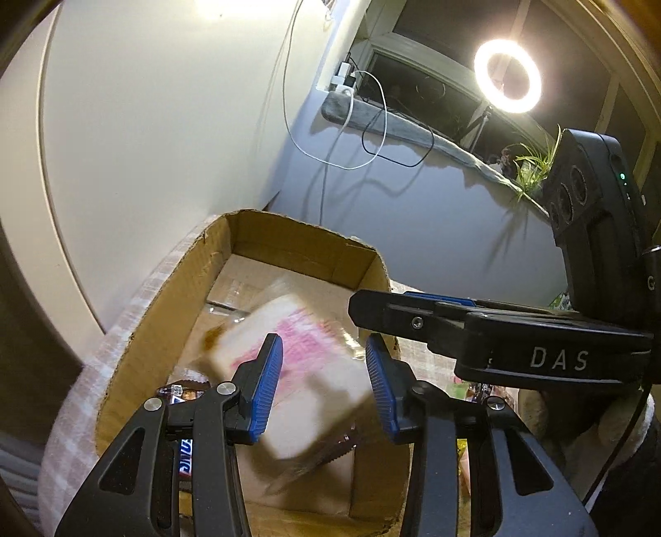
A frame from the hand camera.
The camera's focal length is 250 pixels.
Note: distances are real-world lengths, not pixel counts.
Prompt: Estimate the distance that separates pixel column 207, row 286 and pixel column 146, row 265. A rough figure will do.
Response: Looks like 0.07m.

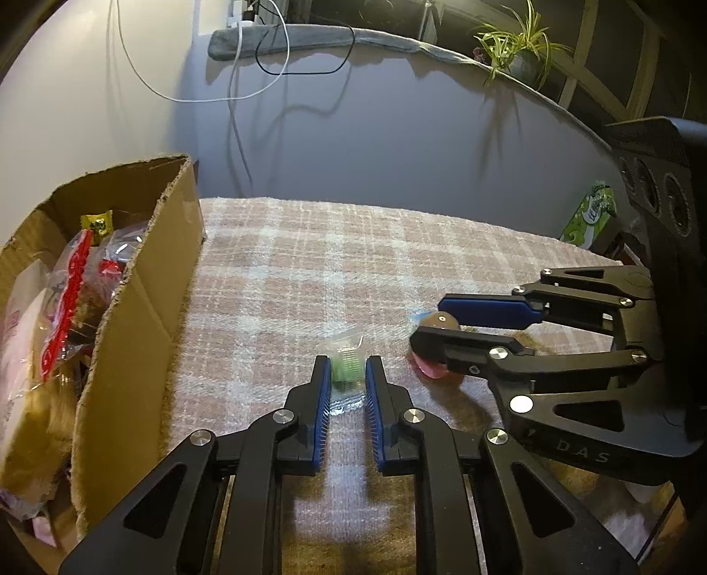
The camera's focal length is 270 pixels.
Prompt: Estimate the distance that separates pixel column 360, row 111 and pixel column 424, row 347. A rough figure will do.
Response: Looks like 0.51m.

